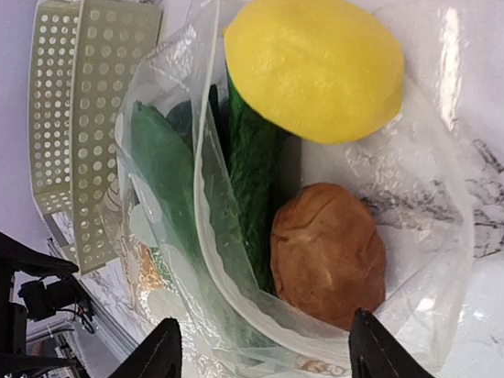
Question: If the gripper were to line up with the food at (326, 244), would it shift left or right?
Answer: right

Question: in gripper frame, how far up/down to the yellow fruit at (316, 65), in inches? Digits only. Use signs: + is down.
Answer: -2.9

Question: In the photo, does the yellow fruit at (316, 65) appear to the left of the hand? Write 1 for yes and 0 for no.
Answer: 0

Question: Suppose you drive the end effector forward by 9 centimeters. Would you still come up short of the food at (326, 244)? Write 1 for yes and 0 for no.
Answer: 0

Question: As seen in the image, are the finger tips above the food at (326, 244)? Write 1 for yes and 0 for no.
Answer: 0

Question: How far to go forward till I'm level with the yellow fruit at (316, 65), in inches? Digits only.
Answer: 2.2

